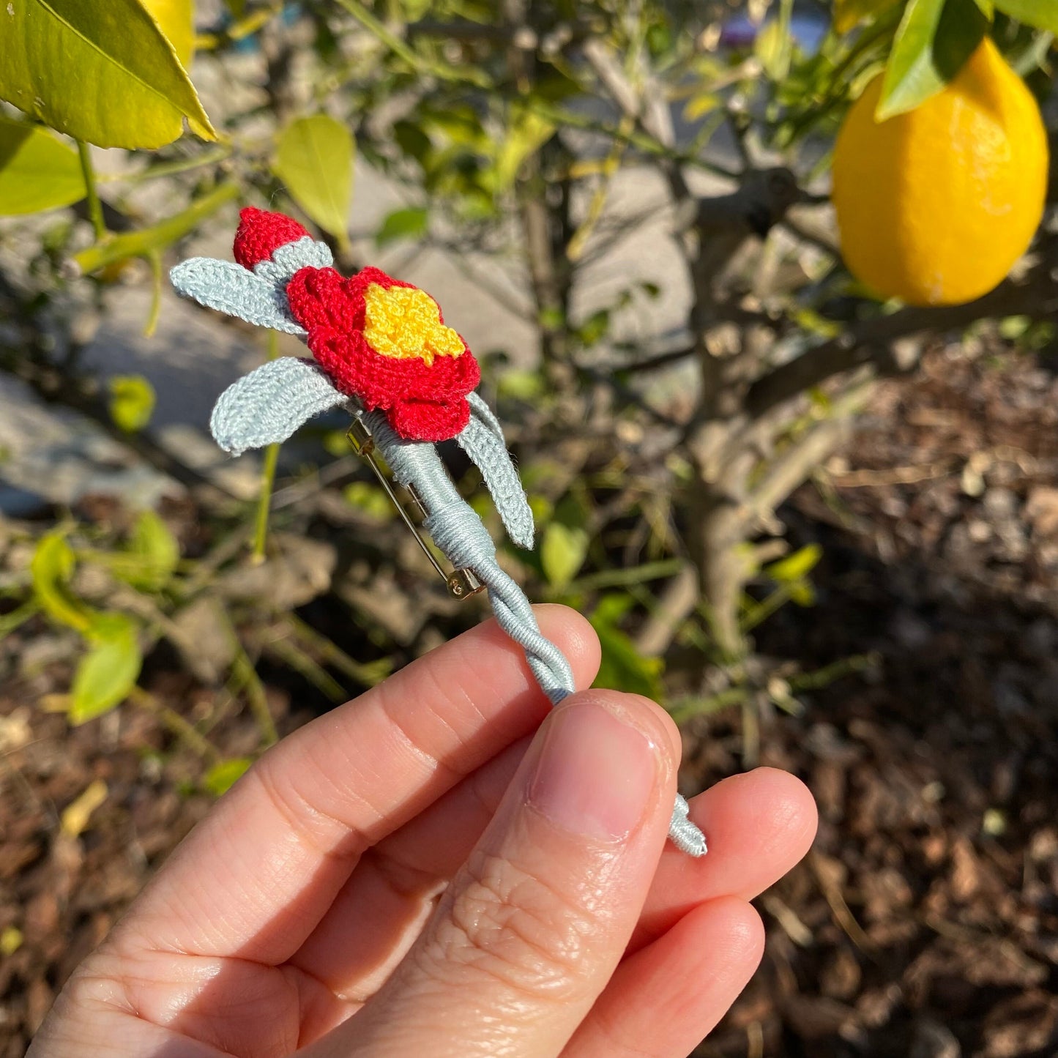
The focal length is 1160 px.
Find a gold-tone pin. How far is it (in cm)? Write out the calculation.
Location: (367, 452)
Edges: (351, 427), (466, 598)
Apparent span = √((466 - 351)² + (598 - 427)²) = 206 px
True span ≈ 2.7 cm
Depth = focal length × true span / apparent span = 1160 × 2.7 / 206 = 15.2 cm
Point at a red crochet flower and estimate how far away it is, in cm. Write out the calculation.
Location: (375, 337)
Edges: (241, 216), (468, 419)
Apparent span = √((468 - 241)² + (419 - 216)²) = 305 px
True span ≈ 3.8 cm
Depth = focal length × true span / apparent span = 1160 × 3.8 / 305 = 14.5 cm
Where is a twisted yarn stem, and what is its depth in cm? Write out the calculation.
Location: (490, 573)
Edges: (373, 411), (693, 853)
Apparent span = √((693 - 373)² + (853 - 411)²) = 546 px
True span ≈ 7.1 cm
Depth = focal length × true span / apparent span = 1160 × 7.1 / 546 = 15.1 cm
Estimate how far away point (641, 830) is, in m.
0.149
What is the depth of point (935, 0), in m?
0.140
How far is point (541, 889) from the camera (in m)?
0.147
